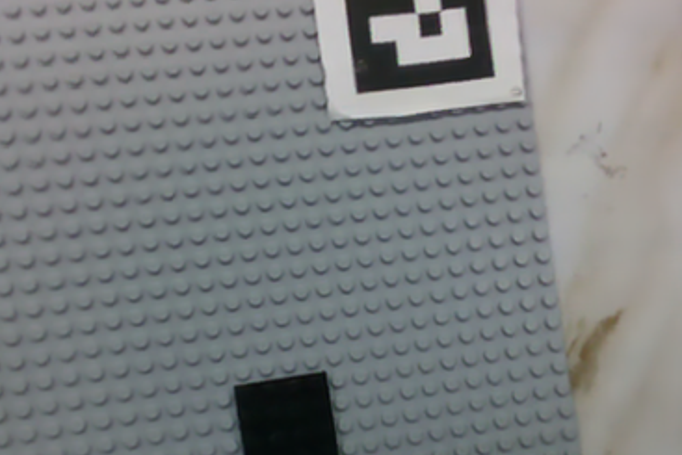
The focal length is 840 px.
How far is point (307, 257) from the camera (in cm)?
28.8
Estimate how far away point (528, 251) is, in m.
0.299
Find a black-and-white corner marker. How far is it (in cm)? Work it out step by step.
Location: (420, 43)
Edge pixels: (321, 44), (518, 34)
Apparent span = √((518 - 321)² + (44 - 34)²) = 197 px
Physical span ≈ 7.0 cm
Depth = focal length × physical span / apparent span = 840 × 7.0 / 197 = 29.8 cm
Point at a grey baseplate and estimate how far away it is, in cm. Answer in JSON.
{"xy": [60, 229], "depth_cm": 27.5}
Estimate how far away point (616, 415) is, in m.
0.306
